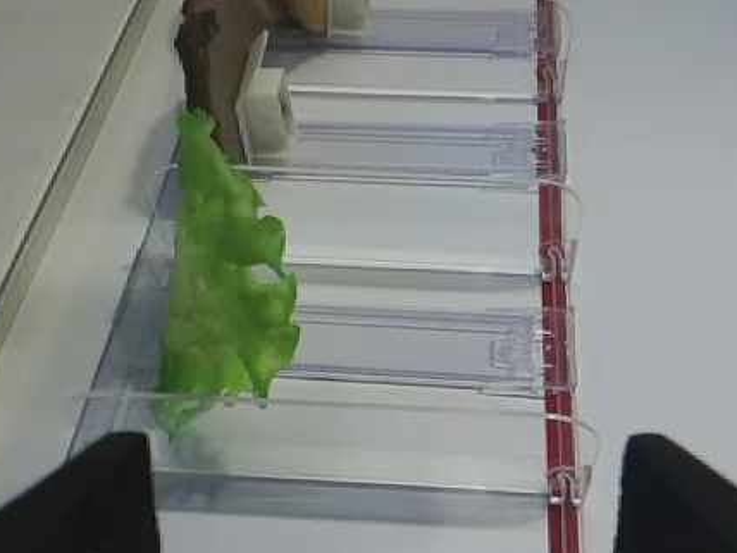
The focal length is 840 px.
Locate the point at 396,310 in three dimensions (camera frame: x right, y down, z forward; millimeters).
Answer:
(12, 15, 358)

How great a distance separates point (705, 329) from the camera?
1.130 feet

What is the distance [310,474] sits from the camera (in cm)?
31.1

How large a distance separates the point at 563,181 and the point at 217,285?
0.194 meters

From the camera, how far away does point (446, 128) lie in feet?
1.411

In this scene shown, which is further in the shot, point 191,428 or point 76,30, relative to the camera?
point 76,30

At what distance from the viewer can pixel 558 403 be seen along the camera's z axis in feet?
1.066

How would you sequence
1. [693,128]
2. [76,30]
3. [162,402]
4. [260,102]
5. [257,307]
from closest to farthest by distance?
1. [257,307]
2. [162,402]
3. [260,102]
4. [693,128]
5. [76,30]

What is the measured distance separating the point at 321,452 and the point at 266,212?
129mm

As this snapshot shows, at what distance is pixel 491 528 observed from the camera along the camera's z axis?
11.61 inches

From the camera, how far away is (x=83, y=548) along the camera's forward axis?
0.314 feet

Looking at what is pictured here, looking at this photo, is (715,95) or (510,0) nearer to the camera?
(715,95)

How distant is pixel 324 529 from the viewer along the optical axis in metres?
0.298

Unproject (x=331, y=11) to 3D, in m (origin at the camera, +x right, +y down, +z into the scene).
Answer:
(-0.020, -0.141, 0.454)

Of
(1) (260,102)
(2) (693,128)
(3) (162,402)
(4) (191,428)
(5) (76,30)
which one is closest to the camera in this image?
(3) (162,402)

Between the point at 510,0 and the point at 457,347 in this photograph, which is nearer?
the point at 457,347

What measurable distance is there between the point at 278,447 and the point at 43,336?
116 millimetres

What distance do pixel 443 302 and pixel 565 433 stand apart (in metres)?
0.078

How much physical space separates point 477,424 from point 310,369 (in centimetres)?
7.1

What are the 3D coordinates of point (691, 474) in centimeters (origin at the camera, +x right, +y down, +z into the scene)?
(3.9, 2.4, 10.1)

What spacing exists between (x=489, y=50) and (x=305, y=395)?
0.238 meters

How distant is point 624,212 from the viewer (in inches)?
15.28

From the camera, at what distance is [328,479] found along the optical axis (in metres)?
0.310
